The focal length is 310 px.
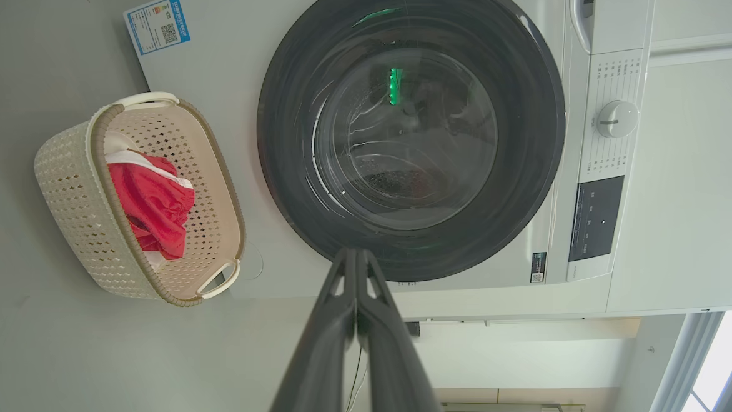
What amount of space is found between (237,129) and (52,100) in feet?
0.778

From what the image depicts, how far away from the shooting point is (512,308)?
115.9 centimetres

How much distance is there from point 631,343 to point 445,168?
306.5 centimetres

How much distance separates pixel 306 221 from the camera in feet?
1.698

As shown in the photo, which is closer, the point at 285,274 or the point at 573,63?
the point at 573,63

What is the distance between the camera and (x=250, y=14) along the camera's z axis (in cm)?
45.6

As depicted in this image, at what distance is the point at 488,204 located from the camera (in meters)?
0.494

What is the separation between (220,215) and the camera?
0.533m

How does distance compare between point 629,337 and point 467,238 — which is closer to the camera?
point 467,238

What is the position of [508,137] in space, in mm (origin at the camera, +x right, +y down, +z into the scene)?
(214, -102, 460)

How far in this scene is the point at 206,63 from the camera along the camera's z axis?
1.595 ft

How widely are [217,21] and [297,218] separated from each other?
1.066ft

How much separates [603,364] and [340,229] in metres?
3.164

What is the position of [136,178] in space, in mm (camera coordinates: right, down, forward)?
(-279, -34, 361)

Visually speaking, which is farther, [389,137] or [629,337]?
[629,337]

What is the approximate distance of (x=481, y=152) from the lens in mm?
489

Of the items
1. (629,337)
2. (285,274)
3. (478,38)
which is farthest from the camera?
(629,337)

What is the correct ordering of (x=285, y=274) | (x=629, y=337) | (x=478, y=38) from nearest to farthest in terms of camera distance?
(x=478, y=38) < (x=285, y=274) < (x=629, y=337)

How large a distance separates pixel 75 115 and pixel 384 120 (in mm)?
443

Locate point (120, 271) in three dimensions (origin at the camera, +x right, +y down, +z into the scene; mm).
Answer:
(-303, 80, 356)

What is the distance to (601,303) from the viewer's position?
43.01 inches

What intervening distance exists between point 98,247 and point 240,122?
0.275 m

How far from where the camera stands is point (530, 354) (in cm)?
259.3
